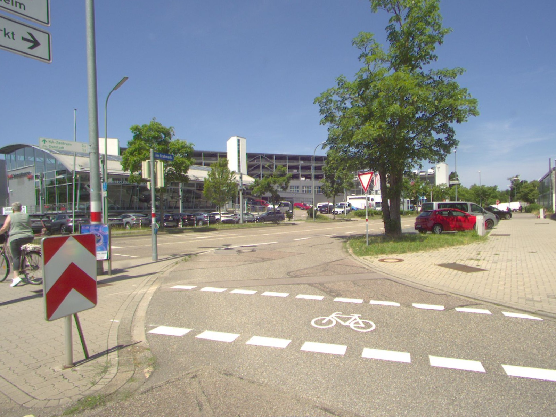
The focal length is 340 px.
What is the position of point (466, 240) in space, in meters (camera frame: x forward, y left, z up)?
(14.27, -8.13, -1.33)

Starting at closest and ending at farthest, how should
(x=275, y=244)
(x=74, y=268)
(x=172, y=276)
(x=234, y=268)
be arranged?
(x=74, y=268)
(x=172, y=276)
(x=234, y=268)
(x=275, y=244)

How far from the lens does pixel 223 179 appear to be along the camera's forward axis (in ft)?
116

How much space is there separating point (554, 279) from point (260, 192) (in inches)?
1125

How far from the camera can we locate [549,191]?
61.8 metres

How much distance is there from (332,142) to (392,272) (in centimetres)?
981

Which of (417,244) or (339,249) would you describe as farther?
(339,249)

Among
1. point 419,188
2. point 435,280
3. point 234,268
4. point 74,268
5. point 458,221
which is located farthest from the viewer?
point 419,188

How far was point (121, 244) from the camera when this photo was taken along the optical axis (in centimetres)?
1724

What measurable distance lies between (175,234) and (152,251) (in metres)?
10.3

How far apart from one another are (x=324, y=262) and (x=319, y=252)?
2374mm

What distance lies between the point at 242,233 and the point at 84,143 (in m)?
16.3

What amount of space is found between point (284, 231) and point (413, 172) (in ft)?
42.2

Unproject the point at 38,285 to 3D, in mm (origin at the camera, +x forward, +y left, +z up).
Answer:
(7665, 5189, -1598)

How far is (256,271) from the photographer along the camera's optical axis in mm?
8990

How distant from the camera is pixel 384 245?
42.1ft

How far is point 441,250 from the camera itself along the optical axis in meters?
11.9

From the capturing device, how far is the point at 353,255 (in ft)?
39.5

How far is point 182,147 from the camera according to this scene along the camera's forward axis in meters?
25.0

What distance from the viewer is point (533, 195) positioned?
7112 cm

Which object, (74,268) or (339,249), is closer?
(74,268)

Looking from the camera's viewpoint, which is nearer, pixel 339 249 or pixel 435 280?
pixel 435 280

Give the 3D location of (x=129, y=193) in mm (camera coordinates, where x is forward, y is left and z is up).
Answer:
(64217, 27193, 2705)
